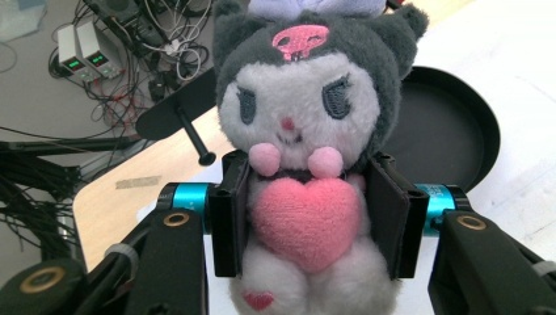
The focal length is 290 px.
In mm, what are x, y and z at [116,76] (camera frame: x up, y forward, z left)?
(370, 1295, 742)

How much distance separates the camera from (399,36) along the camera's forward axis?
84 mm

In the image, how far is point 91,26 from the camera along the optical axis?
1240mm

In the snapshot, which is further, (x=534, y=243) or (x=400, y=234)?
(x=534, y=243)

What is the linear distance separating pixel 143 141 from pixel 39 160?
33.7 cm

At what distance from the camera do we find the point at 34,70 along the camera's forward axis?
1.457 meters

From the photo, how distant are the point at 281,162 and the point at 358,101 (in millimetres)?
28

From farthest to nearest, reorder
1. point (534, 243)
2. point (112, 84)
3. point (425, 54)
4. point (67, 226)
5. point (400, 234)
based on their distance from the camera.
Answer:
point (112, 84)
point (67, 226)
point (425, 54)
point (534, 243)
point (400, 234)

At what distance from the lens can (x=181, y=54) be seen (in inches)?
49.32

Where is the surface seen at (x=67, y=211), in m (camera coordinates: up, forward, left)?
(-0.176, 0.917, 0.684)

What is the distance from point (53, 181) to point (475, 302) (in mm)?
1274

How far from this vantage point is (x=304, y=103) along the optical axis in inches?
3.10

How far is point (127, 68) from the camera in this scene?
50.71 inches

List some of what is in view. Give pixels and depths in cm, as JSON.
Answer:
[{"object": "plush toy", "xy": [308, 150], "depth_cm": 8.4}, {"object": "black oval tray", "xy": [446, 131], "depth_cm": 30.9}]

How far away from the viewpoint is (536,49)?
32.5 centimetres

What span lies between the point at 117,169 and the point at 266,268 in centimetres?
39.2

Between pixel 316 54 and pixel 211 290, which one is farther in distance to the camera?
pixel 211 290

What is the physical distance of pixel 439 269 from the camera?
0.233 ft
